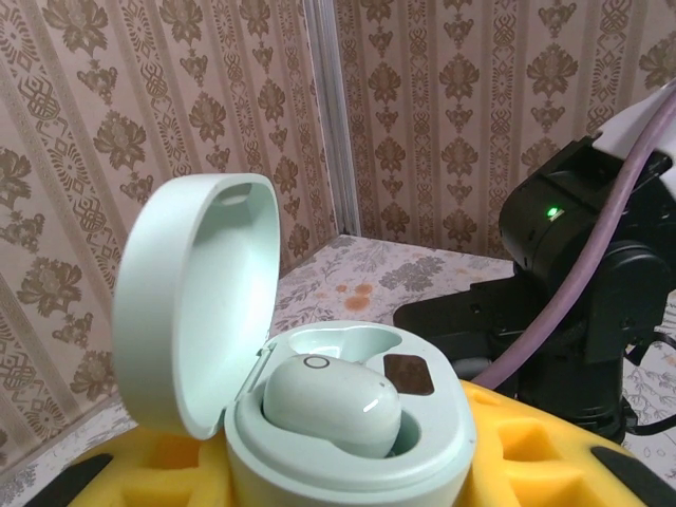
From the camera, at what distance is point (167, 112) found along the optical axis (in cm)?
56.4

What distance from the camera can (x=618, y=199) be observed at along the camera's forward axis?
16.5 centimetres

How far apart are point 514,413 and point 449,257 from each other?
68.5 cm

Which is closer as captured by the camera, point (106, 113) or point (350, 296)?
point (106, 113)

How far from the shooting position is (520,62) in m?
0.620

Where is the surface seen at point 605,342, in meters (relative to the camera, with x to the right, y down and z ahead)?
(0.123, 0.041, 0.189)

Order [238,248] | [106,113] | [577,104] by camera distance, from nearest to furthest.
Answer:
[238,248], [106,113], [577,104]

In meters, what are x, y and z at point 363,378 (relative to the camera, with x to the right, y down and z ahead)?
(0.004, 0.020, 0.066)

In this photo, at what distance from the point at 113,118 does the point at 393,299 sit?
0.458 m

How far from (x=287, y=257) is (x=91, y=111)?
0.422 m

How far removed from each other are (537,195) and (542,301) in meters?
0.055

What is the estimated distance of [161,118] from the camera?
55.9cm

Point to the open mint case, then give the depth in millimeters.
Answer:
[190, 306], 77 millimeters

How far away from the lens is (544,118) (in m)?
0.634

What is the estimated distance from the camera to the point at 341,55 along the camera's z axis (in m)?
0.780

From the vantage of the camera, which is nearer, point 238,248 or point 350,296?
point 238,248

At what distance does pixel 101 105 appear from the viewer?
1.623ft

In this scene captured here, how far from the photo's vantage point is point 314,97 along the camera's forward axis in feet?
2.646
